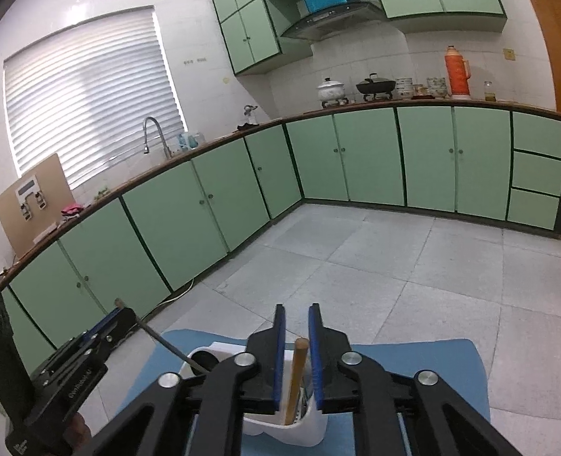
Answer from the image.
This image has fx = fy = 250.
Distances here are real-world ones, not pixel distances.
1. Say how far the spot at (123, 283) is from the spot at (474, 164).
2.153 meters
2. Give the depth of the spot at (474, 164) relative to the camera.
1.084 meters
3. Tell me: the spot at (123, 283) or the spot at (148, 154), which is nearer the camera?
the spot at (123, 283)
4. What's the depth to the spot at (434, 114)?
1.126 meters
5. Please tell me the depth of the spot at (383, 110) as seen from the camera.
1.346 meters
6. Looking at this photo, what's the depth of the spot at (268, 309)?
1.183 meters
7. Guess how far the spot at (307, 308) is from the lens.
1.116 meters
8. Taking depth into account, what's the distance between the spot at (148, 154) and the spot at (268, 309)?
1.481 meters
